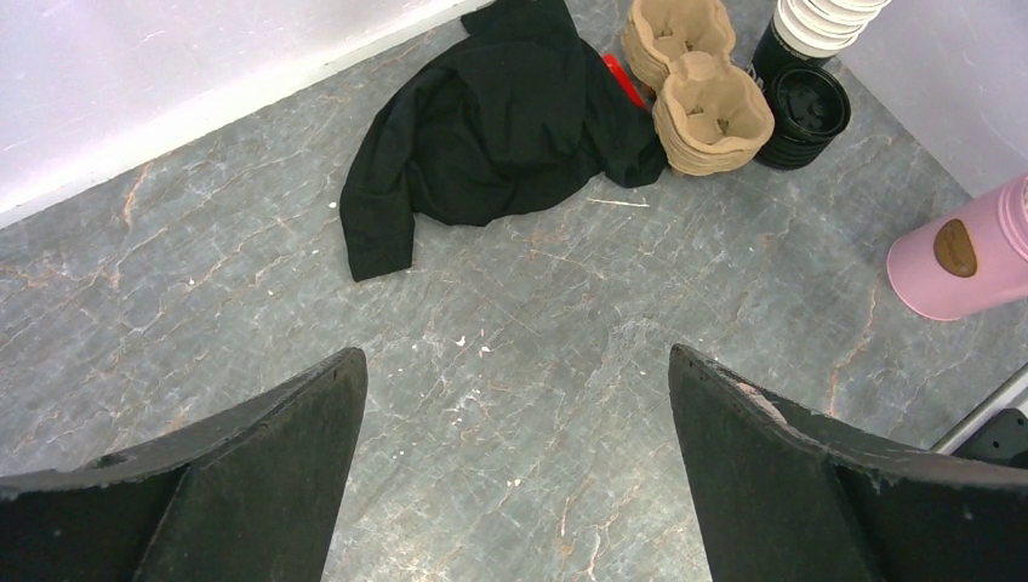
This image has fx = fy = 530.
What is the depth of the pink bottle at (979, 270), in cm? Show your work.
True span: about 9.9 cm
Endpoints: (950, 213), (997, 304)
Apparent span = sqrt((997 - 950)^2 + (304 - 213)^2) = 102 px
Depth = focal length * true span / apparent span = 530 * 9.9 / 102 = 51.4 cm
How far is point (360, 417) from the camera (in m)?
0.142
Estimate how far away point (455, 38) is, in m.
0.636
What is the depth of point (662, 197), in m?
0.589
